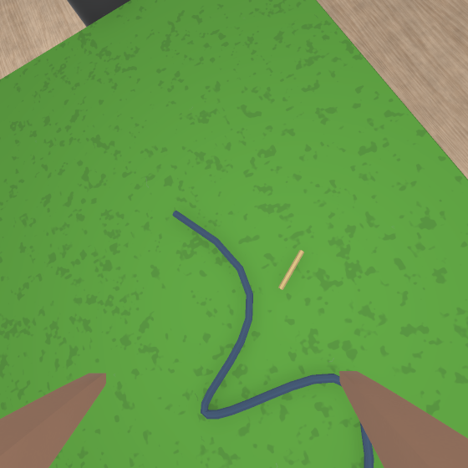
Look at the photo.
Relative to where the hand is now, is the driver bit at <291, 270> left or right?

right

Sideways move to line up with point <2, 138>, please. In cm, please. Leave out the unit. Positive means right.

-24.2

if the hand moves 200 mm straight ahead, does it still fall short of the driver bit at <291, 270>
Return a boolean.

False

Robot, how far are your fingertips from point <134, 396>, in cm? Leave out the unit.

12.7

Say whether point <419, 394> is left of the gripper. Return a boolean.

False

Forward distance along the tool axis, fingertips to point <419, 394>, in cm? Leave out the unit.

5.7

